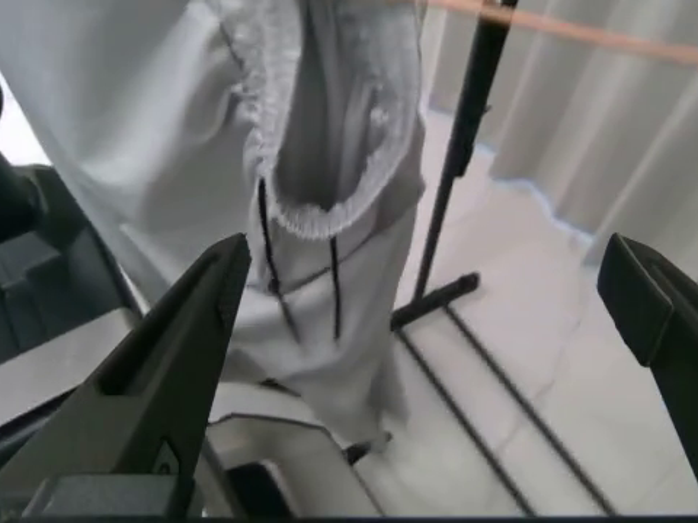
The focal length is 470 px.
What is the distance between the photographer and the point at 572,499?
897mm

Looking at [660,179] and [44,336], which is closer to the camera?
[44,336]

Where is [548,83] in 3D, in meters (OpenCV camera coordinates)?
(0.536, -0.479, 1.207)

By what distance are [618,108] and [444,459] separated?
90.8 centimetres

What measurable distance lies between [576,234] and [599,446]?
2.020 ft

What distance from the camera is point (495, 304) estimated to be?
118.0cm

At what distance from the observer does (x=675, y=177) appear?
3.287ft

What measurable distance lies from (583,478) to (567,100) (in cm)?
93.5

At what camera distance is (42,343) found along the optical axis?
15.55 inches

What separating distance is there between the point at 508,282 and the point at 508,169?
15.92 inches

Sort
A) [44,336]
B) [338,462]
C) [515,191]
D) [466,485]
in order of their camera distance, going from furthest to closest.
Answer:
[515,191], [466,485], [338,462], [44,336]

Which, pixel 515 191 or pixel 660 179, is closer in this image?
pixel 660 179

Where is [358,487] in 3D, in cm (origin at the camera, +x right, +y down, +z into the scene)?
(1.5, 33.7, 69.5)

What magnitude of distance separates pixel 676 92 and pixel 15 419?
3.995 ft

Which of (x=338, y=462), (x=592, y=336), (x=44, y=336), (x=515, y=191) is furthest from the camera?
(x=515, y=191)

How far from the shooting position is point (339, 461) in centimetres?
71.3

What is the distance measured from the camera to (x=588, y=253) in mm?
1249

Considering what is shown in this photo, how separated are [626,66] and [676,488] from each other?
36.81 inches

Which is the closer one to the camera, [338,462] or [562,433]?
[338,462]

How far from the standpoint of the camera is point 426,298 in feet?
3.752

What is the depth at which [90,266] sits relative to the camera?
441 mm

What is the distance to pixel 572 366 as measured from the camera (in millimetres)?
1077

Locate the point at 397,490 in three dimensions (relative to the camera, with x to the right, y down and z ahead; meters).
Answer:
(0.096, 0.447, 0.904)
